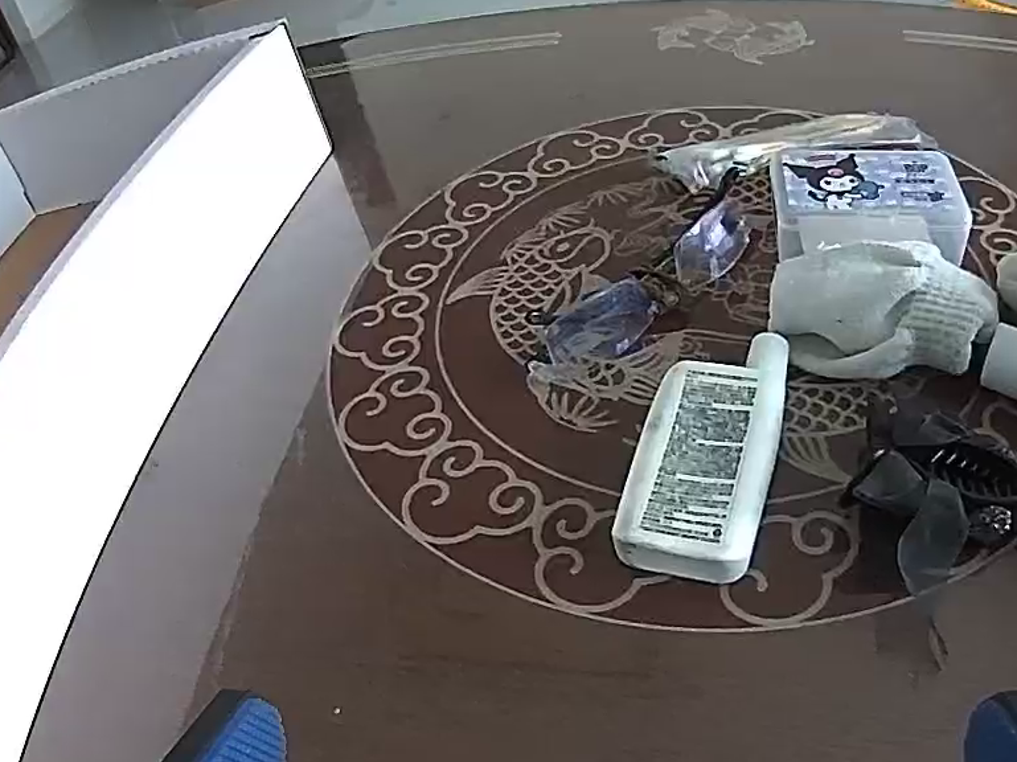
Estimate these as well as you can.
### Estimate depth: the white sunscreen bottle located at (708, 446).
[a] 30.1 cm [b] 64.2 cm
a

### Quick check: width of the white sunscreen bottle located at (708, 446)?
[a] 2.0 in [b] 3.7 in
a

